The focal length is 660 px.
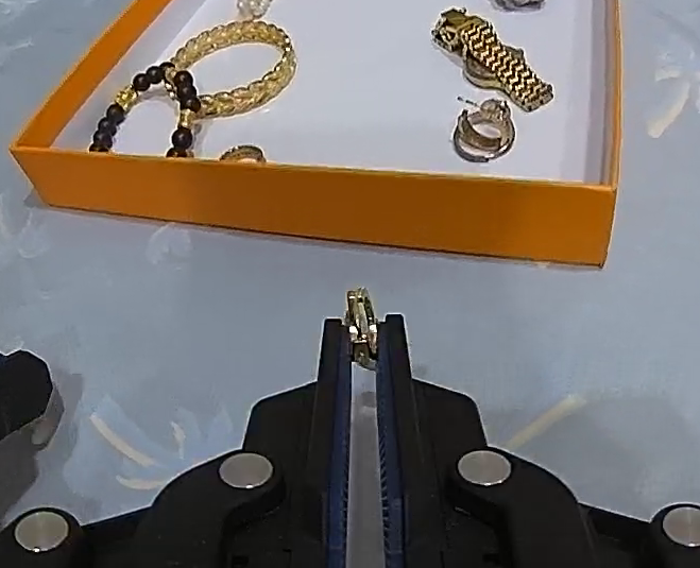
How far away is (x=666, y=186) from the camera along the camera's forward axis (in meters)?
0.183

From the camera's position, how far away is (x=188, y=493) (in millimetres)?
79

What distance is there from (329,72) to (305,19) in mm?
48

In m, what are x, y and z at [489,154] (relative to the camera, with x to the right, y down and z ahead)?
(0.045, -0.041, 0.206)

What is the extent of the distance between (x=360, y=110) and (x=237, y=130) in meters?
0.048

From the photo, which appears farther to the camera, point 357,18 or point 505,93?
point 357,18

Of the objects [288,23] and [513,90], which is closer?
[513,90]

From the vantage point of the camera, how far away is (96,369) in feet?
0.615

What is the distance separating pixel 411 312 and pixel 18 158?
15.5cm

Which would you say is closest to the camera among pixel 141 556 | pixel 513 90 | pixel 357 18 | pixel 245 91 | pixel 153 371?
pixel 141 556

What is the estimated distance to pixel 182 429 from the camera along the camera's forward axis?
0.170 metres

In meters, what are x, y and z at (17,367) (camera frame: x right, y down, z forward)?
(-0.085, 0.024, 0.155)

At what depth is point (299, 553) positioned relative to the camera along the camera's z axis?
0.074 metres

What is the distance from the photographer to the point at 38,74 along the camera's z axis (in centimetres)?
31.3

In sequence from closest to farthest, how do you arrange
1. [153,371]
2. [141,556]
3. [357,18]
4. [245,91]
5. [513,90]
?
[141,556], [153,371], [513,90], [245,91], [357,18]

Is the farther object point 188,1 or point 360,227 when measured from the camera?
point 188,1

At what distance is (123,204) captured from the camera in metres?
0.220

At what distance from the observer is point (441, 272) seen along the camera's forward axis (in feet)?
0.604

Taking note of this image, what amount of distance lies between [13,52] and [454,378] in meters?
0.329

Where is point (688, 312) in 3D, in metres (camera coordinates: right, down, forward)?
(0.088, 0.010, 0.157)

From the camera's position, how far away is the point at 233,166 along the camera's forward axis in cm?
18.4

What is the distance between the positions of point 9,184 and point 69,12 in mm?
160

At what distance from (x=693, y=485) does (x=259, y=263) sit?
0.137 m
